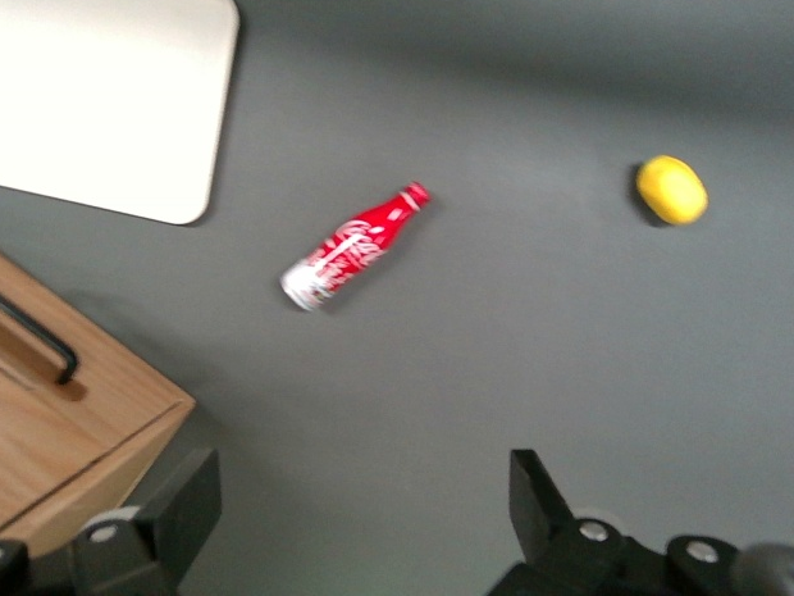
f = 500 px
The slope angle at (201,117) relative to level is 0 degrees.
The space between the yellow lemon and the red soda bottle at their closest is 9 in.
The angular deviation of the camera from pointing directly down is 8 degrees.
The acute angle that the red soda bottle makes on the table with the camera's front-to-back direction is 51 degrees.
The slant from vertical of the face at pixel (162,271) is 90 degrees.
